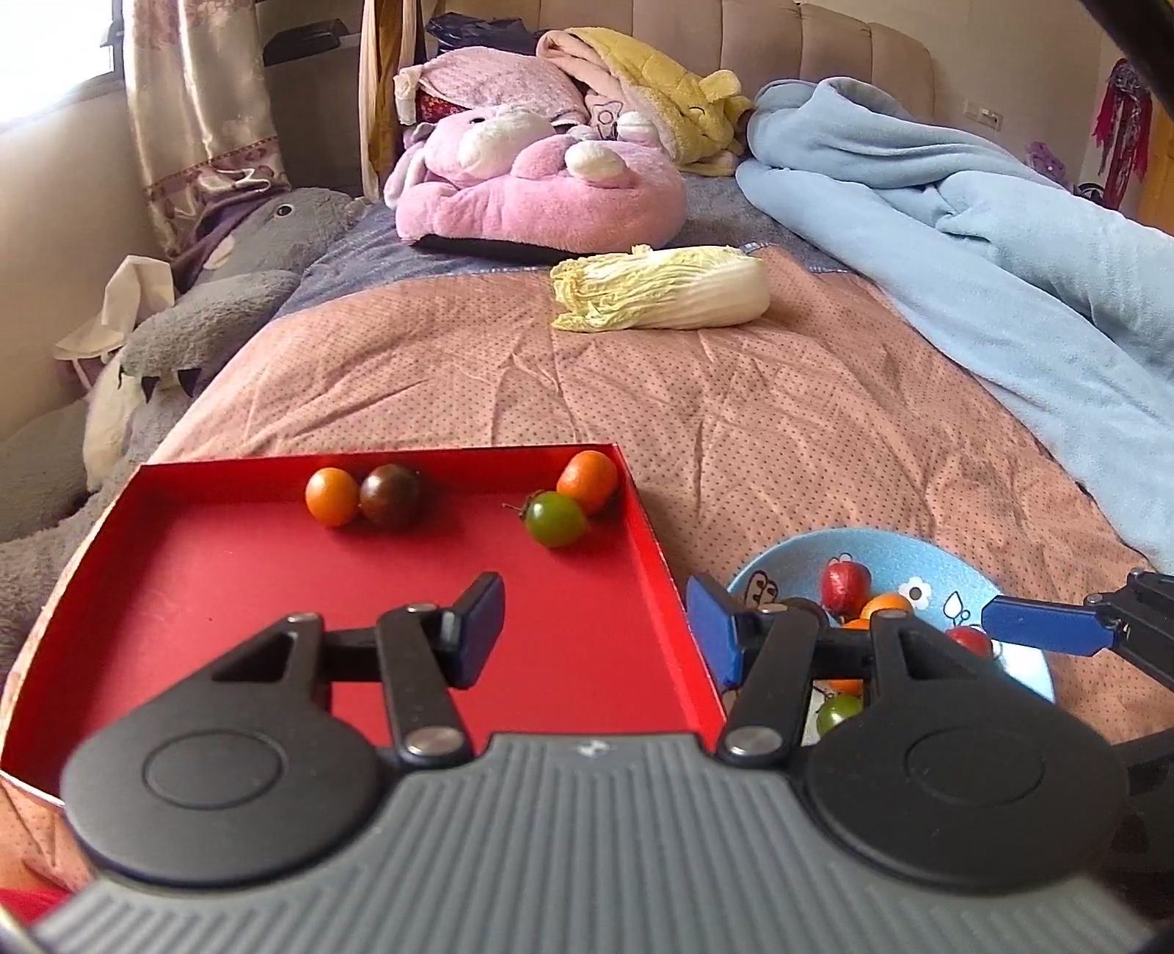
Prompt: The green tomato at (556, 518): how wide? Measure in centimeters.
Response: ~3 cm

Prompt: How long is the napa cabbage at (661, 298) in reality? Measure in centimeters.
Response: ~21 cm

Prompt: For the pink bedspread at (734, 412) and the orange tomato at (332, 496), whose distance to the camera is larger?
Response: the pink bedspread

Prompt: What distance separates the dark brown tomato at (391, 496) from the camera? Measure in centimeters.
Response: ~29 cm

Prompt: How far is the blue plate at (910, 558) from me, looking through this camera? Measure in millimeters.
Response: ~290 mm

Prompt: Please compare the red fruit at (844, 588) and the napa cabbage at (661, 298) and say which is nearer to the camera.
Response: the red fruit

